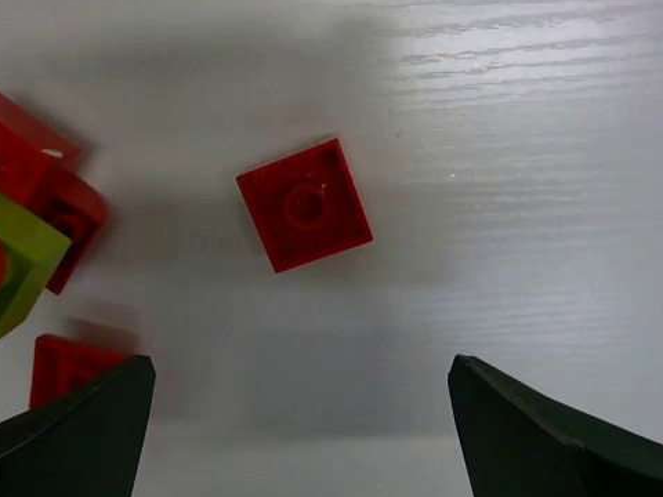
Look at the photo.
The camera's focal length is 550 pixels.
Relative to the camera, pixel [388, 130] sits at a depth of 17.3cm.
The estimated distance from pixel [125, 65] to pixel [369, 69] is 7.5cm.
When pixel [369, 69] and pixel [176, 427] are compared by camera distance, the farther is pixel [176, 427].
